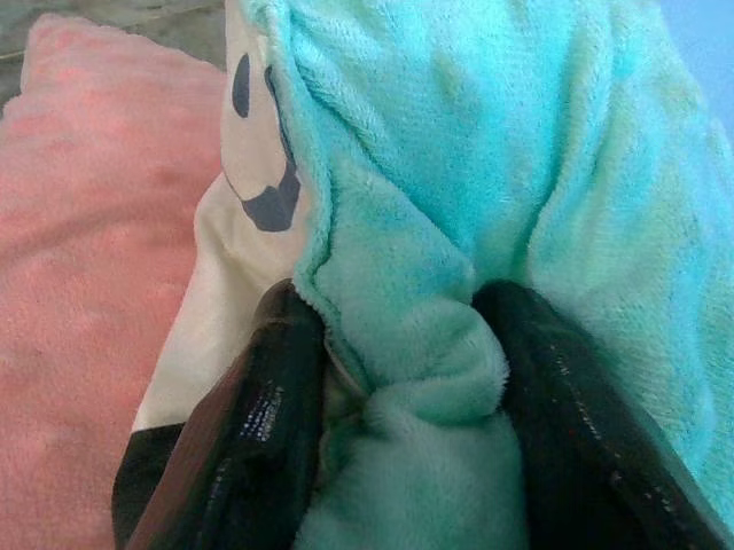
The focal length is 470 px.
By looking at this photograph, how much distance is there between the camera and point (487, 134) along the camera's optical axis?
8.9 centimetres

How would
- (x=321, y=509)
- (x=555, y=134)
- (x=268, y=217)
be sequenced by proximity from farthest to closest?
(x=268, y=217) > (x=555, y=134) > (x=321, y=509)

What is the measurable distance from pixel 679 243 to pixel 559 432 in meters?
0.044

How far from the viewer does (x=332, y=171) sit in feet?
0.282

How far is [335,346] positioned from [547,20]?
0.072 metres

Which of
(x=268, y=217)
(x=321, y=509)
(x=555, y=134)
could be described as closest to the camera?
(x=321, y=509)

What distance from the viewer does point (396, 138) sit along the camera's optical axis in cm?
8.8

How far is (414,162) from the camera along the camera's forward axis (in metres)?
0.089

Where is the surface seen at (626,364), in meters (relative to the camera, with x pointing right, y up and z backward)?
(0.042, -0.015, -0.075)

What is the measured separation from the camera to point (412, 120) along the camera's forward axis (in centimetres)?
8.8

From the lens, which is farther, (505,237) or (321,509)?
(505,237)

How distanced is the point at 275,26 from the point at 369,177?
3.4 cm

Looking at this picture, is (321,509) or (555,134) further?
(555,134)

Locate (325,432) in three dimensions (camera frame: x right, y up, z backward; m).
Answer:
(-0.007, -0.026, -0.077)

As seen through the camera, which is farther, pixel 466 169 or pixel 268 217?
pixel 268 217

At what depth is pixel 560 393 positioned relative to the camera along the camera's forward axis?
0.206ft

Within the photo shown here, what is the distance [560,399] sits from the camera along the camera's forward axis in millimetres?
62

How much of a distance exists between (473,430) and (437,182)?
4.7 cm

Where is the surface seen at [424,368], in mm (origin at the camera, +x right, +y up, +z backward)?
(9, -15, -75)

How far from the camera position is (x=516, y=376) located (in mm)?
70

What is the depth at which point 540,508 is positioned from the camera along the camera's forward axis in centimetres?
6.5
